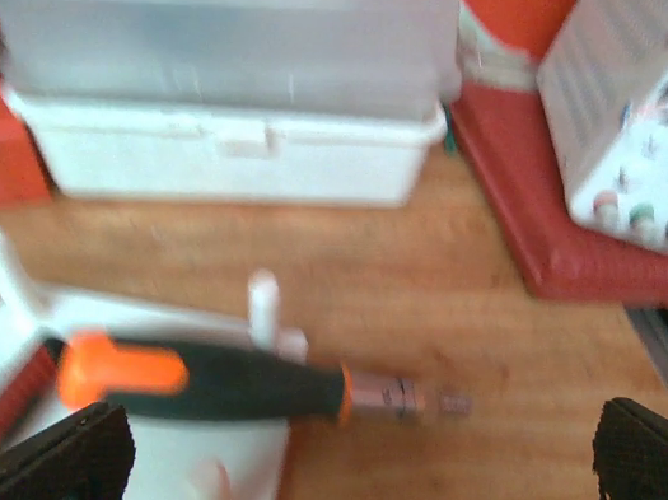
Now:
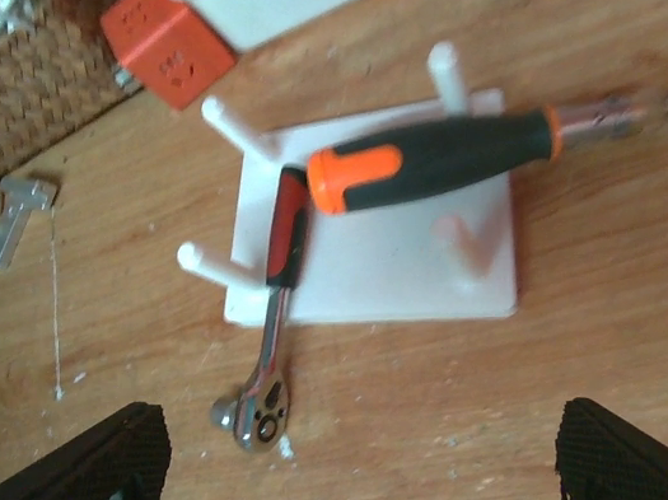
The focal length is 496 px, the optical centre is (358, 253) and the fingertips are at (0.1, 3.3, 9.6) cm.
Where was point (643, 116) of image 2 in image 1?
[423, 407]
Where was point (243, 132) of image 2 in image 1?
[14, 276]
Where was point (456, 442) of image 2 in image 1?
out of view
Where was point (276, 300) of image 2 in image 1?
out of view
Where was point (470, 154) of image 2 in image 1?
[259, 393]
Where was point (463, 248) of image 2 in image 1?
out of view
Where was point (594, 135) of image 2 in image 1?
[382, 413]
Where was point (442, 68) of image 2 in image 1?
[260, 293]
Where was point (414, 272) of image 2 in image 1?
out of view
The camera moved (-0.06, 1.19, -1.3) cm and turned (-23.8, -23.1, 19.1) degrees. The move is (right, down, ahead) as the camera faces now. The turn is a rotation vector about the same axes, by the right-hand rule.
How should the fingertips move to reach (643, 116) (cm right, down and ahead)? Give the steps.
In image 1: (423, 407)
Lens distortion: small, but the point shifts too little to triangulate reliably
Estimated depth ≈ 22.6 cm
Right of the camera = (x - centre x) × depth / focal length = (643 - 358) × 22.6 / 496 = 13.0 cm
Down from the camera = (y - centre y) × depth / focal length = (116 - 253) × 22.6 / 496 = -6.2 cm
From the fingertips = (right, down, depth) - fingertips = (13.0, -6.2, 22.6) - (0.1, 3.3, 9.6) = (12.9, -9.5, 13.0) cm
Between the fingers? no
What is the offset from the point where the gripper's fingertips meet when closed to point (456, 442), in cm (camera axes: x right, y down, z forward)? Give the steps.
In image 1: out of view, so can't triangulate
Estimated depth ≈ 23.0 cm
Right of the camera = (x - centre x) × depth / focal length = (456 - 358) × 23.0 / 496 = 4.5 cm
Down from the camera = (y - centre y) × depth / focal length = (442 - 253) × 23.0 / 496 = 8.8 cm
From the fingertips = (right, down, depth) - fingertips = (4.5, 8.8, 23.0) - (0.1, 3.3, 9.6) = (4.4, 5.5, 13.4) cm
Between the fingers? no
